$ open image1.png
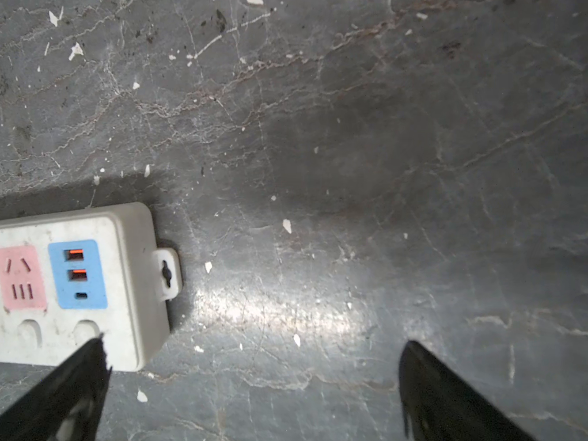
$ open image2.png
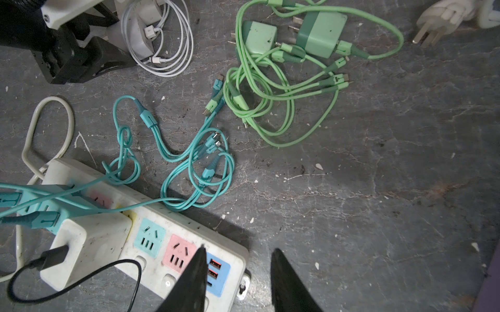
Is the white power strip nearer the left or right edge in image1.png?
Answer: Left.
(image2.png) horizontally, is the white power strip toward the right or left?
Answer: Left.
